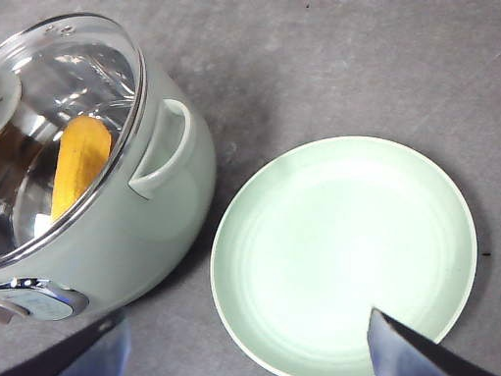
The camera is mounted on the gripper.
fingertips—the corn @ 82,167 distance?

30.9 centimeters

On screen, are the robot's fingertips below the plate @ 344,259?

Yes

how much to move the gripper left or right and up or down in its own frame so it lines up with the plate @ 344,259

Right: 7.7 centimeters, down: 7.4 centimeters

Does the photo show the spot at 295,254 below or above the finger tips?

Above

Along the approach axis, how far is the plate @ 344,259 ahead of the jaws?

20.6 centimeters

